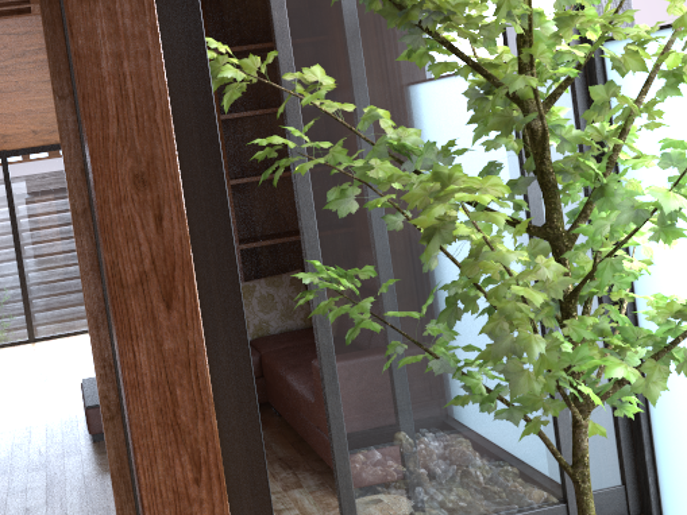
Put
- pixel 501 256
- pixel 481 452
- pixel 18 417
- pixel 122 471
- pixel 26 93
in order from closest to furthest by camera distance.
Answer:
1. pixel 501 256
2. pixel 122 471
3. pixel 481 452
4. pixel 18 417
5. pixel 26 93

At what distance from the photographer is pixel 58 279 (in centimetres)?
962

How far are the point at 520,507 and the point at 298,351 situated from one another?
2.24 m

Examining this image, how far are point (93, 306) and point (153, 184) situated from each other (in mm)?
2136

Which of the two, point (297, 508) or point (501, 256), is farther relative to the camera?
point (297, 508)

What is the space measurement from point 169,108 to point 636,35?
5.04ft

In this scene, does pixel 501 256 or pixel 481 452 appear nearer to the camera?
pixel 501 256

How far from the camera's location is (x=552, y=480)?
3.84 metres

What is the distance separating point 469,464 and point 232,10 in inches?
165

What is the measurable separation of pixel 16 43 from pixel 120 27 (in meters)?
7.29

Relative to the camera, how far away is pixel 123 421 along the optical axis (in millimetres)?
3428

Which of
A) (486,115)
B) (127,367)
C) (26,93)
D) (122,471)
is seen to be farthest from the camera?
(26,93)

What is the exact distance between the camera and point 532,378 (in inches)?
97.2

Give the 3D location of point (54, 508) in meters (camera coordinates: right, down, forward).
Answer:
(-1.18, 1.03, 4.91)

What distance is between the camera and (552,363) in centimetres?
240

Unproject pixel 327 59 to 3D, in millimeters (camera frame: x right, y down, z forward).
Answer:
(-49, -594, 3566)

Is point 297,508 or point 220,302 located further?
point 297,508

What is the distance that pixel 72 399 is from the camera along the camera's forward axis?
7.09 m

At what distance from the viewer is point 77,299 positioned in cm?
966

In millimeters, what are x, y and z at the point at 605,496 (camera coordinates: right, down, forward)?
(843, 770, 3940)

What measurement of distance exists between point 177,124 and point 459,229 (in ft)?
2.63

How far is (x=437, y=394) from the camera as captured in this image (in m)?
3.73

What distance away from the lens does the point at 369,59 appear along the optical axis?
142 inches
